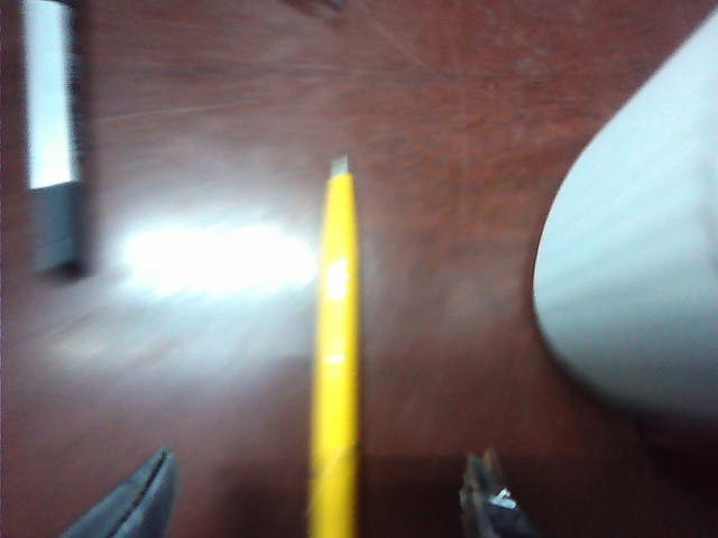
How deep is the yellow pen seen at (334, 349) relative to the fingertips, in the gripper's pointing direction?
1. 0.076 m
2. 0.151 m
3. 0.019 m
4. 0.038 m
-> 4. 0.038 m
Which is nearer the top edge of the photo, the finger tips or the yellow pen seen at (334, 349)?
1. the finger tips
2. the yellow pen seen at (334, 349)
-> 2. the yellow pen seen at (334, 349)
